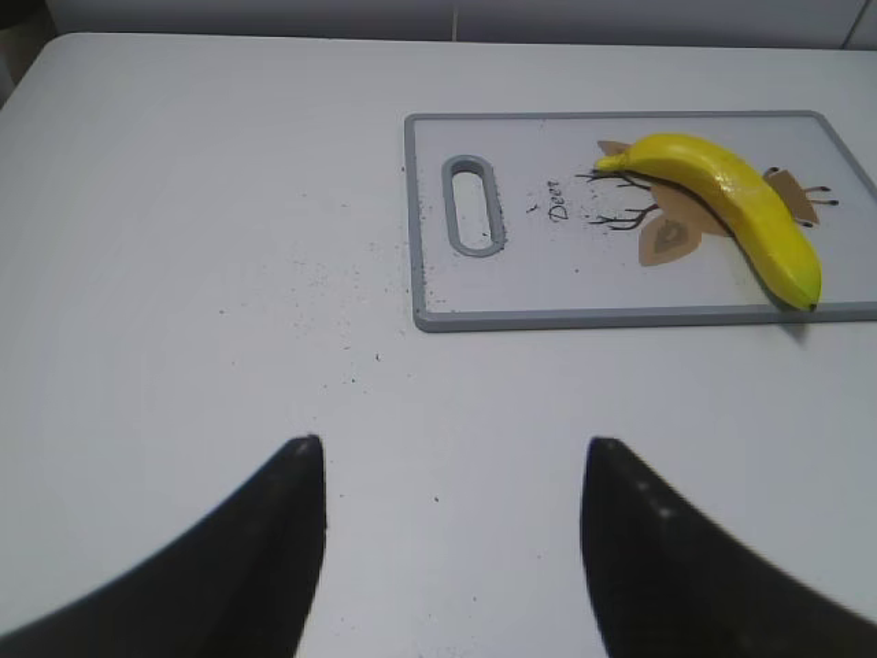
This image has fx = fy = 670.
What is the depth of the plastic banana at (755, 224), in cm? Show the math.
Actual size ~ 16.3 cm
Edges: (636, 141), (820, 270)
Size in the image = sqrt((820 - 636)**2 + (270 - 141)**2) = 225 px
Depth = focal length * actual size / size in the image = 670 * 16.3 / 225 = 48.5 cm
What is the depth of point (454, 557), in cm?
33.9
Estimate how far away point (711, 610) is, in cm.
6.9
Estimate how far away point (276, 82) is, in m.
0.596
